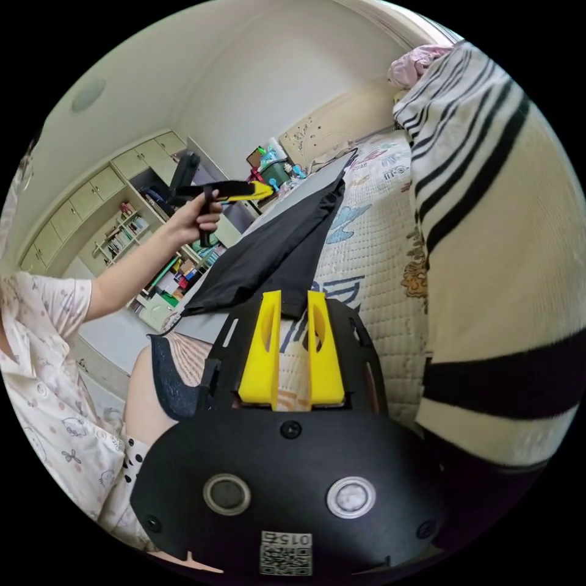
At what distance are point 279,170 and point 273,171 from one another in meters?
0.111

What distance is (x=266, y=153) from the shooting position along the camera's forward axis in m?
2.645

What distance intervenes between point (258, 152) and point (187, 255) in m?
2.765

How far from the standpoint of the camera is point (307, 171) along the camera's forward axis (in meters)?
2.252

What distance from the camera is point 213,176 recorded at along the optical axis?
12.086 feet

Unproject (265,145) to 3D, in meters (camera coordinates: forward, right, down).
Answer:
(2.696, -0.564, -3.176)

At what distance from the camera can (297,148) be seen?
2.523 meters

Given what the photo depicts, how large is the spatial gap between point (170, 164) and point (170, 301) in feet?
11.250

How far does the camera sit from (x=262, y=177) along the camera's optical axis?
2873mm

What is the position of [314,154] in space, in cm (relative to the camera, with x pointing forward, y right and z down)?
(247.5, 40.7, -263.3)

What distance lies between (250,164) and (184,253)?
2.533 meters

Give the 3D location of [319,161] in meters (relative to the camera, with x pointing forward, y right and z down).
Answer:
(2.131, 0.418, -2.115)

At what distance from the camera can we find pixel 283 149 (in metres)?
2.672

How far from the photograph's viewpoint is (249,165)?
125.47 inches

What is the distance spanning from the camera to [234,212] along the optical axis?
4461mm

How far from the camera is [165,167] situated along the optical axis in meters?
2.722
